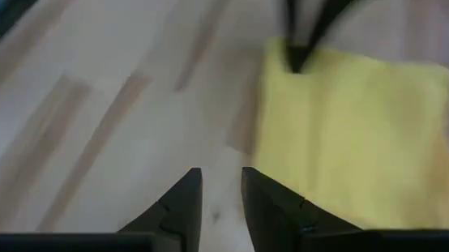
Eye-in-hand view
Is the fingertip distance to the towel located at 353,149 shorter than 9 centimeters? No.
